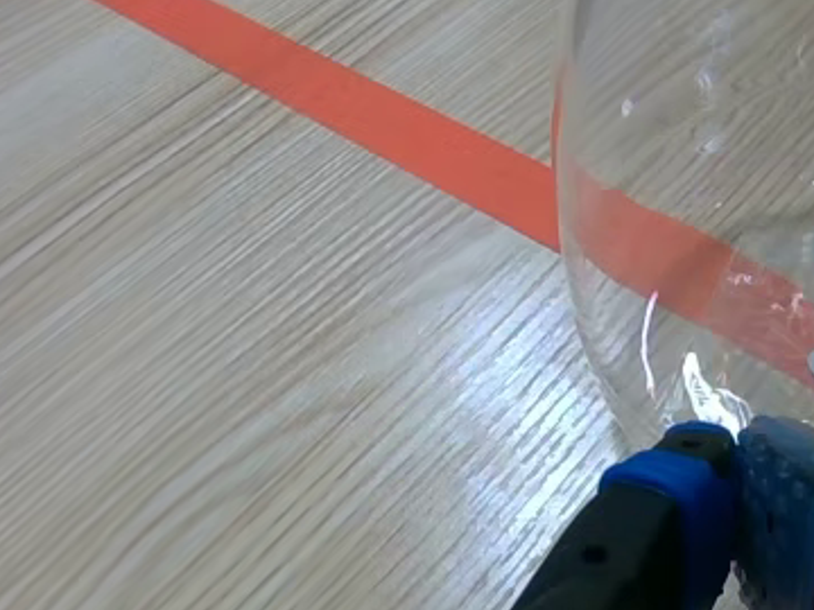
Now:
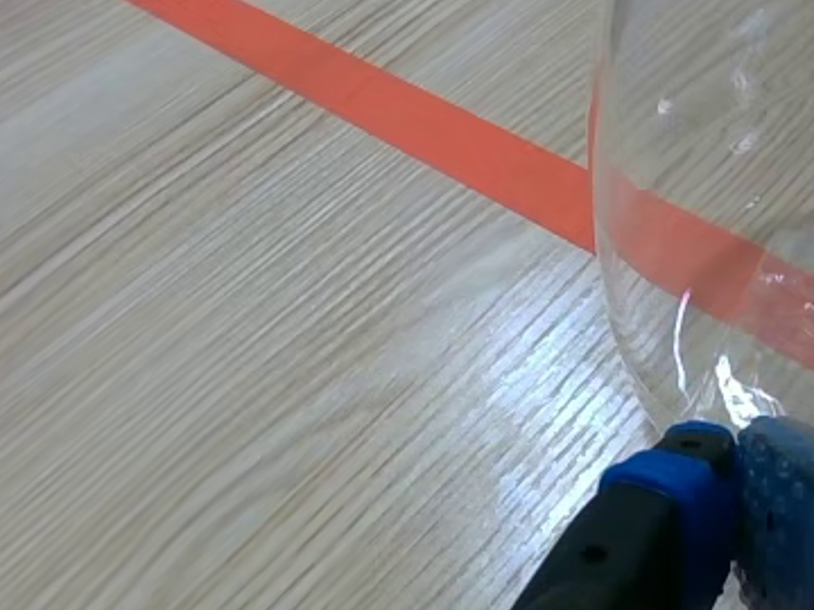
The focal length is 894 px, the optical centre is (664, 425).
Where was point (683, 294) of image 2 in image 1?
[651, 295]
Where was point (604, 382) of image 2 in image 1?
[572, 384]
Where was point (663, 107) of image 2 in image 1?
[627, 108]
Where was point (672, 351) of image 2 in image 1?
[640, 352]
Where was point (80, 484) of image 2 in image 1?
[38, 488]
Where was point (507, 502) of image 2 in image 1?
[474, 504]
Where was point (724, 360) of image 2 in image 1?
[692, 361]
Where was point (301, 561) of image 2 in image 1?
[266, 565]
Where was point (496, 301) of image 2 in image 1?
[463, 302]
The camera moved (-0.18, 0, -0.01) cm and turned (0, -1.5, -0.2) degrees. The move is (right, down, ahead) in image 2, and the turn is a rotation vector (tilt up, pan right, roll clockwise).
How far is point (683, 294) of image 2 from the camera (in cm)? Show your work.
Match in image 1: (651, 295)
Lens distortion: small
Without the rotation = (651, 295) rotated by (0, 1.5, 0.2) degrees = (675, 295)
Disparity in x = 675 - 683 = -8 px, too small to triangulate
Depth by eye ≈ 18.6 cm
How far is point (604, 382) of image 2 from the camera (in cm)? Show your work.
Match in image 1: (572, 384)
Lens distortion: small
Without the rotation = (572, 384) rotated by (0, 1.5, 0.2) degrees = (596, 384)
Disparity in x = 596 - 604 = -8 px, too small to triangulate
Depth by eye ≈ 17.8 cm
